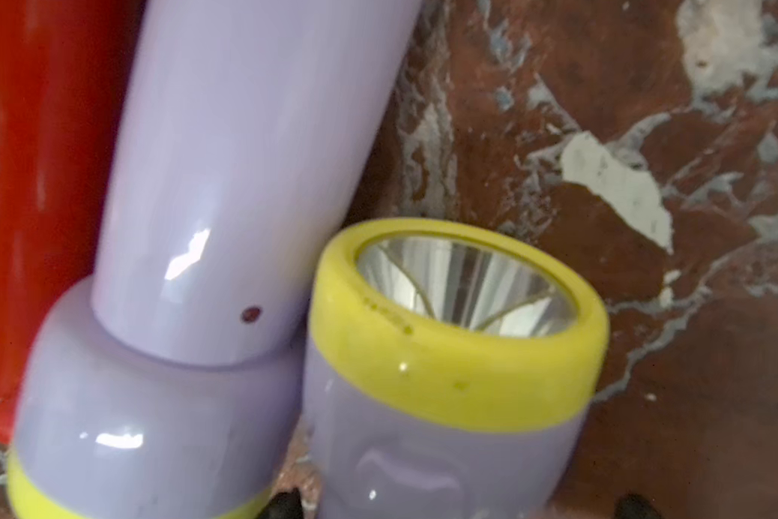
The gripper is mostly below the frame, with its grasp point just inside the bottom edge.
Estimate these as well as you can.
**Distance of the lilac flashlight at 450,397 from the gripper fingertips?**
4.6cm.

